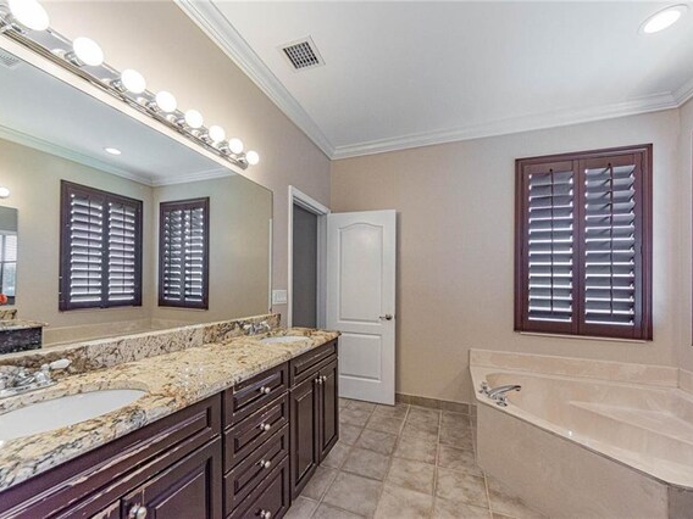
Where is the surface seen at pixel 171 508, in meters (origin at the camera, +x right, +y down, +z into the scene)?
(-0.52, 0.74, 0.92)

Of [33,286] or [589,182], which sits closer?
[33,286]

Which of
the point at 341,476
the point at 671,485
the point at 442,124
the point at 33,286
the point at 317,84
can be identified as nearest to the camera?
the point at 33,286

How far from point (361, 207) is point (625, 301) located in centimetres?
242

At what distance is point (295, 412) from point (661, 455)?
2.33 m

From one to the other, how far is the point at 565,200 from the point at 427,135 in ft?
4.43

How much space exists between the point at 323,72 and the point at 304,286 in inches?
78.8

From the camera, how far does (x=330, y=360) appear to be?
210 cm

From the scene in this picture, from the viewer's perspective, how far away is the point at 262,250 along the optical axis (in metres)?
2.21

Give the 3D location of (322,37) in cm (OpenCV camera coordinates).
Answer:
(-14, -133, 187)

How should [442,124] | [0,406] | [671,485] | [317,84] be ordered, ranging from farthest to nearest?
[442,124], [317,84], [671,485], [0,406]

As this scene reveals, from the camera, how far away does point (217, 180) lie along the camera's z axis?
185 centimetres

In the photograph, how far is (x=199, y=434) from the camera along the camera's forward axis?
1.04 metres

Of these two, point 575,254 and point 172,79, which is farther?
point 575,254

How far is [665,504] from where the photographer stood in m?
1.31

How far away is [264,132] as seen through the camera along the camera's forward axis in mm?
2279

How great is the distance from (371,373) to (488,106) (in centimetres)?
266

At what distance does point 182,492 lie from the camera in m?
0.97

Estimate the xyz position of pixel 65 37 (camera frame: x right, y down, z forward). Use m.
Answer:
(-1.01, -0.80, 1.11)

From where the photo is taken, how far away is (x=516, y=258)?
2787mm

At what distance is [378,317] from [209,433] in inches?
85.7

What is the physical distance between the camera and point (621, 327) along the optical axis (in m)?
2.49

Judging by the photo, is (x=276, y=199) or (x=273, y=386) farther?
(x=276, y=199)
